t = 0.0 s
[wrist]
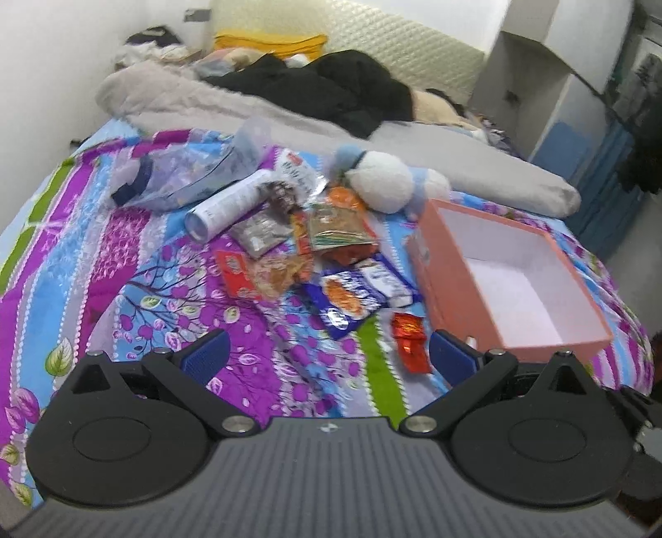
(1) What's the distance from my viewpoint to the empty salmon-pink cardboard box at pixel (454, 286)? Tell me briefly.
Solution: 16.5 inches, roughly.
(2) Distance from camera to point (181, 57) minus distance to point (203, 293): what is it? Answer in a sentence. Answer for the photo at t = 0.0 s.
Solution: I'd say 36.1 inches.
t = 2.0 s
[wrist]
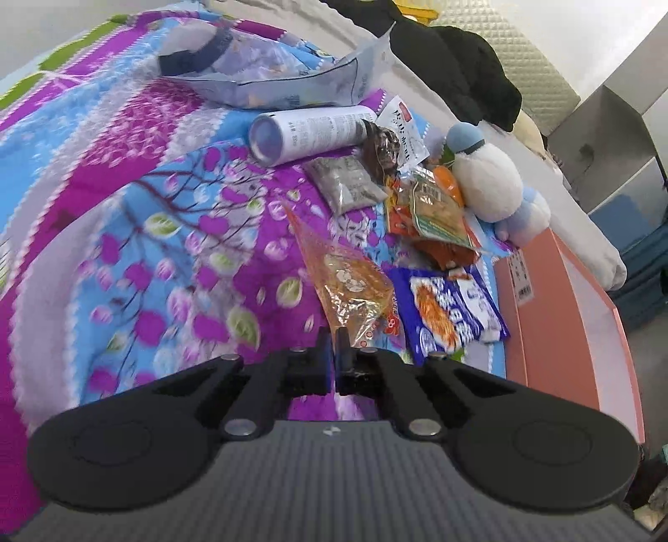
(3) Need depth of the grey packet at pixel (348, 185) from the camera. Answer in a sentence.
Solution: That's 13.4 inches.
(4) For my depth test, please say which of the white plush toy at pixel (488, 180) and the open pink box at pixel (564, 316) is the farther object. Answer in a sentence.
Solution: The white plush toy is further away.
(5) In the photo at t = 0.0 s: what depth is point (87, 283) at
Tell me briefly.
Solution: Looks like 13.3 inches.
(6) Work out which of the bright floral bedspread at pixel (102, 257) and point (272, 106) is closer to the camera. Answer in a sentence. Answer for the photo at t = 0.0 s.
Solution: That's the bright floral bedspread at pixel (102, 257).
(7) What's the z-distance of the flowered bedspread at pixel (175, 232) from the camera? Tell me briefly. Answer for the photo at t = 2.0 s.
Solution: 8.5 inches.
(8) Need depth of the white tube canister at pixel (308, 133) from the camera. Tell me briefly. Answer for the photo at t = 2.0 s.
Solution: About 12.5 inches from the camera.
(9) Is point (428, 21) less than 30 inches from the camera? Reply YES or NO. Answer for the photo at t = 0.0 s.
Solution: NO
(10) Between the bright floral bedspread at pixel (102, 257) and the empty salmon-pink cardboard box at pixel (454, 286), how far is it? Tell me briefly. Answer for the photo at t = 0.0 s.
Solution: Just about 20.6 inches.
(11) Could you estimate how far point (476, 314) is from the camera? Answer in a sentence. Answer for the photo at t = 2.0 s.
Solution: The camera is 13.1 inches from point (476, 314).
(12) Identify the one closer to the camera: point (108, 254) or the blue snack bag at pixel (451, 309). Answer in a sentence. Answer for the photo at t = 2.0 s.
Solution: The nearer one is point (108, 254).
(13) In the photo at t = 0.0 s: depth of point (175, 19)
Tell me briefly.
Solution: 53.7 inches.
